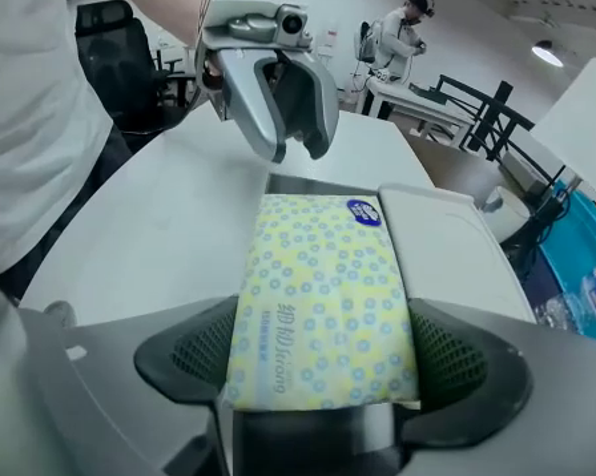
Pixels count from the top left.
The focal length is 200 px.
closest to lens, the surface at (244,49) or the surface at (425,173): surface at (244,49)
depth to the surface at (254,201) (cm): 28.4
real distance the surface at (276,267) to the surface at (289,56) (cm): 17.5
farther-by the surface at (429,226) vs the surface at (289,56) (cm): 4.6
the surface at (173,172) camera depth (cm): 30.0
the surface at (276,267) observed depth (cm): 10.2
